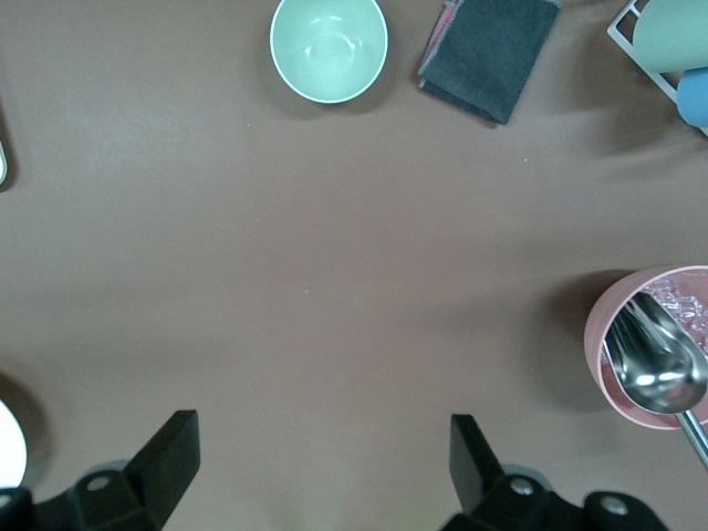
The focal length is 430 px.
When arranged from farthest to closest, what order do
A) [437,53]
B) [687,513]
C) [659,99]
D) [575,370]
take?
[687,513] → [575,370] → [659,99] → [437,53]

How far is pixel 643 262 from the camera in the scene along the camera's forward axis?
1.760ft

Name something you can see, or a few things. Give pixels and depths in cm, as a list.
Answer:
- pink cup (599, 333): 48.6 cm

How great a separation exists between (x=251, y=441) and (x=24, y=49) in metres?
0.548

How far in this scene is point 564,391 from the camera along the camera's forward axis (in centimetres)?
57.7

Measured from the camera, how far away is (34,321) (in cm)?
54.8

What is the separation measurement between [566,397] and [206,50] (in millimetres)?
629

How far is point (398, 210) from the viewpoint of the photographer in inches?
20.47

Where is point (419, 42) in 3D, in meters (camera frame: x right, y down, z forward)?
(0.071, -0.252, 0.477)

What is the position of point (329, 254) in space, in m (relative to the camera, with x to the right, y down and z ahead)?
(-0.034, -0.015, 0.532)

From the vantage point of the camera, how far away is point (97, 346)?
0.557m

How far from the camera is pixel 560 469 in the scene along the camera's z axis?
1.986ft

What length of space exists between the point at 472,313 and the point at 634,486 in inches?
14.31

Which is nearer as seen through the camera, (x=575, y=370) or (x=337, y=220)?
(x=337, y=220)

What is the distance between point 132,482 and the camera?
111mm

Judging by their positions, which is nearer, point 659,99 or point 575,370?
point 659,99

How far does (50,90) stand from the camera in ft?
1.591

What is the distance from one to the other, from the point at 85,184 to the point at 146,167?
7.8 centimetres
